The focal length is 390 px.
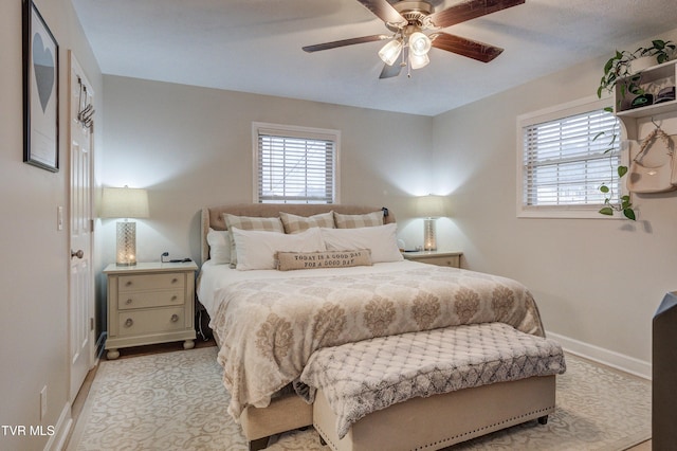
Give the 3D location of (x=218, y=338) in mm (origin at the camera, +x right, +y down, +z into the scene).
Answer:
(-858, 805, 2764)

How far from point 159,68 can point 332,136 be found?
1.94 m

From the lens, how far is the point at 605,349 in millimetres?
3172

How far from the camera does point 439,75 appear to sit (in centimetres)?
363

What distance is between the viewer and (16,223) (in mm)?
1430

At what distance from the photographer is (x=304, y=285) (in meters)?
2.49

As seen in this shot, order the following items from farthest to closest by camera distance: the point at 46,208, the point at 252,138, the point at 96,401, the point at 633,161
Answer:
the point at 252,138 > the point at 633,161 > the point at 96,401 > the point at 46,208

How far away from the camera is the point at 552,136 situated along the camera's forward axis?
12.0ft

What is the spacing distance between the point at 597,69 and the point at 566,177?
92 cm

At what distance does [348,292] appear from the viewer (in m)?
2.26

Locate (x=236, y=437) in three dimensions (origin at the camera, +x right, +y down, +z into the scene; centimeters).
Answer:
(-55, 114, 208)

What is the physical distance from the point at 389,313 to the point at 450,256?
258cm

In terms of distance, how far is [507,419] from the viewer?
81.0 inches

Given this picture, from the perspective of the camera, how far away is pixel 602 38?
9.40ft

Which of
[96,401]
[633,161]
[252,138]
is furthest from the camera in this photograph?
[252,138]

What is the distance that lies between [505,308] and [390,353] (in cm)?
103

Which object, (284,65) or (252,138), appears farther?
(252,138)

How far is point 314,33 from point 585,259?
290 cm

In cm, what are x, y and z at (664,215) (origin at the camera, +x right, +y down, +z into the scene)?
(236, -7, 280)

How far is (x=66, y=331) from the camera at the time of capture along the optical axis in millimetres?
2141

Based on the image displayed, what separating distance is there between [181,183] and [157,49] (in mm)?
1305

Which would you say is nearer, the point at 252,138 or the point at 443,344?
the point at 443,344
